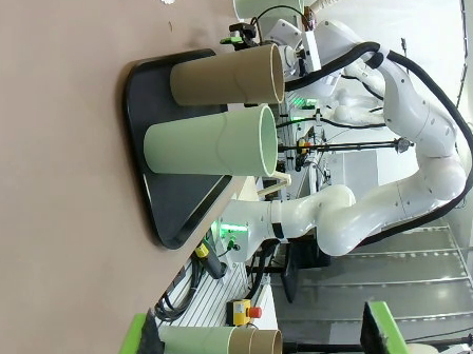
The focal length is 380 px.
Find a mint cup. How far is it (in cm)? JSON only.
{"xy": [234, 143], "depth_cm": 41.7}
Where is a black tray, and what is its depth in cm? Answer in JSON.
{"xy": [178, 199], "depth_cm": 59.9}
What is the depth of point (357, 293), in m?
3.920
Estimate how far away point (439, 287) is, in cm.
383.9
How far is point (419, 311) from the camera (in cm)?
354.8
